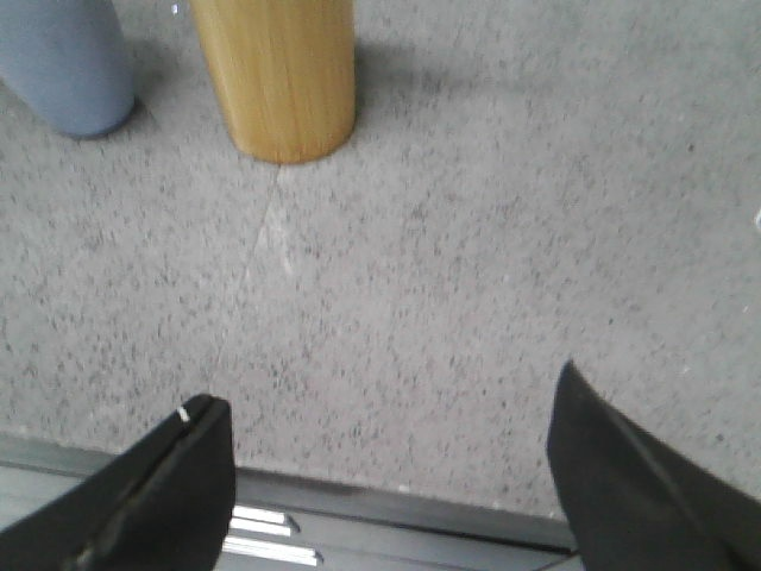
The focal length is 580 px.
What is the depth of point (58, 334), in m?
0.29
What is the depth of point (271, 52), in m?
0.28
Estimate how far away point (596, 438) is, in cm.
9.3
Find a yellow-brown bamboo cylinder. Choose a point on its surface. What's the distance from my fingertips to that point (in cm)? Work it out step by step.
Where the fingertips would meet: pixel (391, 432), depth ≈ 11.7 cm
Yellow-brown bamboo cylinder: pixel (278, 54), depth ≈ 27.9 cm
Ahead = object depth − fingertip depth = 27.9 − 11.7 = 16.2 cm
Right of the fingertips ≈ -4.9 cm
Down from the fingertips ≈ -13.5 cm
Straight-line distance = √(ahead² + right² + down²) = √(16.2² + (-4.9)² + (-13.5)²) = 21.6 cm
